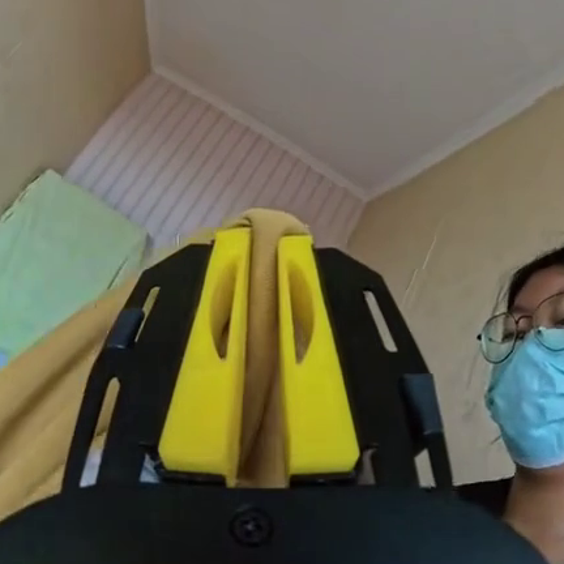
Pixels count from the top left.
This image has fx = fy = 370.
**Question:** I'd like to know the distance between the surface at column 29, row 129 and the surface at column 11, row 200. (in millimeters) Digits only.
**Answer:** 564

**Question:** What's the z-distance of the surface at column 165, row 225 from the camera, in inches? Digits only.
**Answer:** 112.0

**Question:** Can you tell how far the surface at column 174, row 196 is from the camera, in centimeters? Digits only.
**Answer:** 288.5

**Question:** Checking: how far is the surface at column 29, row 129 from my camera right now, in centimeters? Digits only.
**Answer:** 195.5

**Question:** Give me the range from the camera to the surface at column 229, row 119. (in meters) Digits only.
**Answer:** 3.091

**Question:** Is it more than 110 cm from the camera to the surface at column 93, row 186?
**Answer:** Yes.

